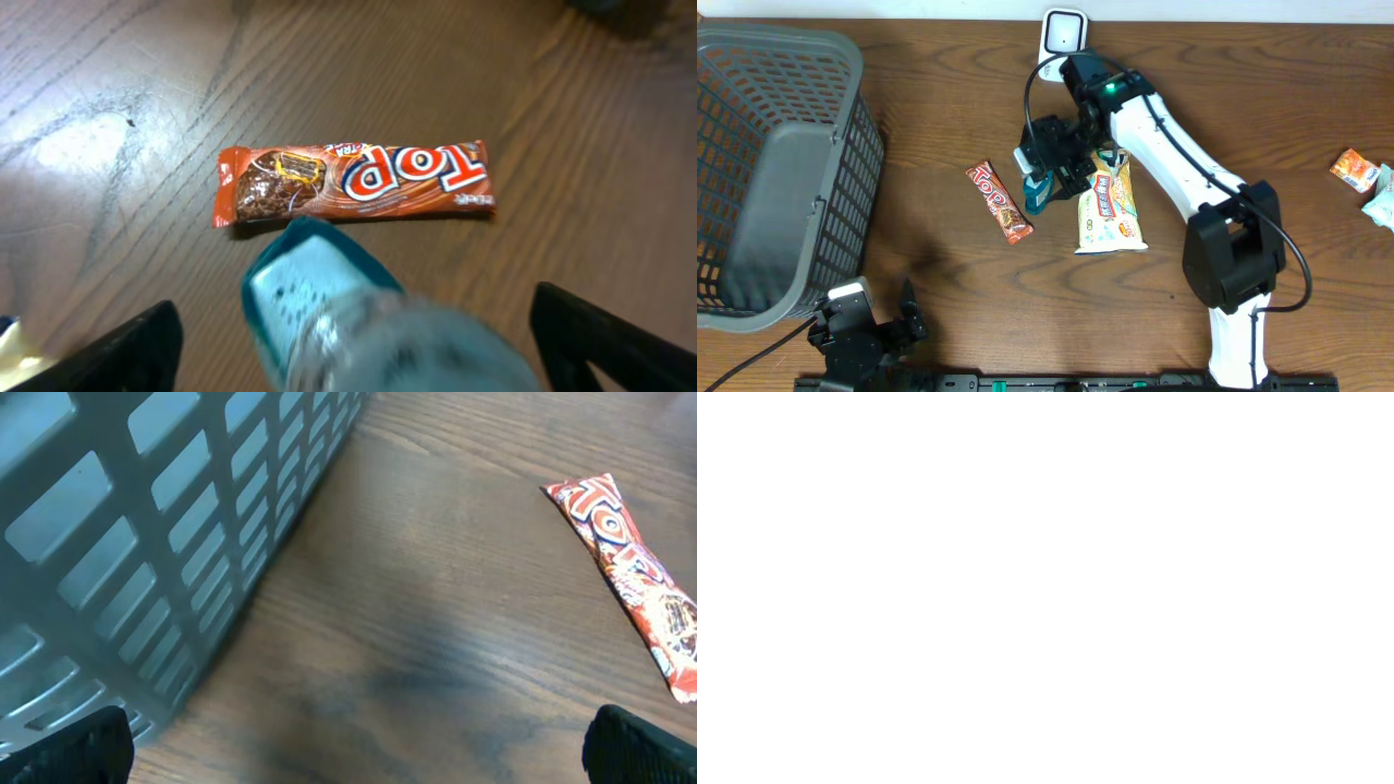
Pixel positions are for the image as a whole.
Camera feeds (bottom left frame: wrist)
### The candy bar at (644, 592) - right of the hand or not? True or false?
true

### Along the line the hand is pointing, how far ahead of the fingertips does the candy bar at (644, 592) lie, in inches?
approximately 7.4 inches

